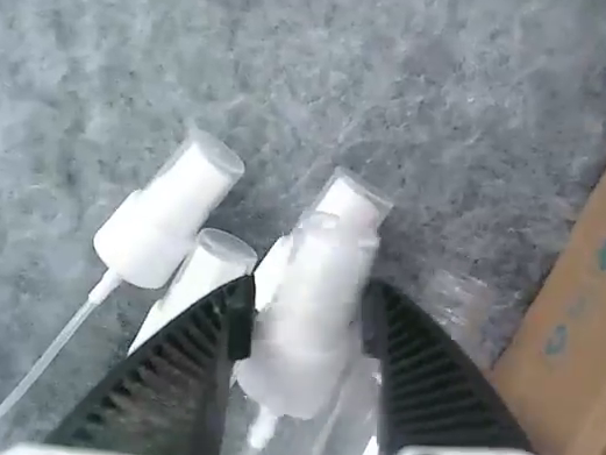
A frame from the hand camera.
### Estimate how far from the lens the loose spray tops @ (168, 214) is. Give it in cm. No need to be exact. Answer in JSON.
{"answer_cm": 15}

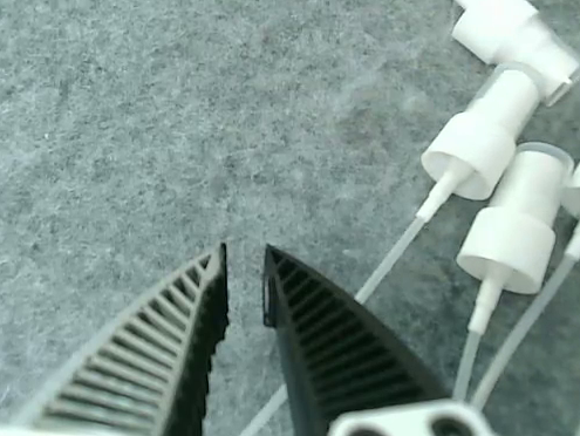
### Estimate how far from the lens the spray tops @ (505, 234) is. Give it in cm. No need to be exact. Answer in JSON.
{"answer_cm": 14}

